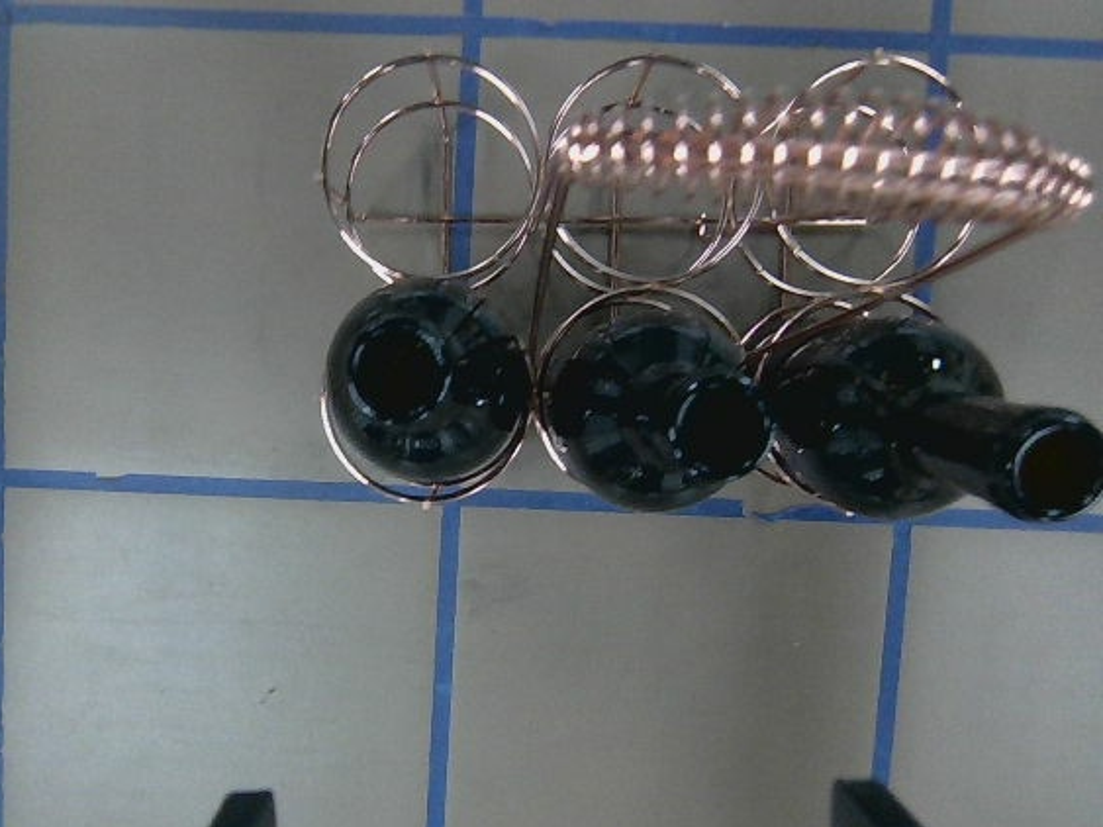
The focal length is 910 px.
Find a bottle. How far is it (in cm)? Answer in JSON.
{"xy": [896, 422], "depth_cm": 29.7}
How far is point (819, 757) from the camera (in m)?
0.485
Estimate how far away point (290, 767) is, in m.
0.492
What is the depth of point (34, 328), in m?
0.475
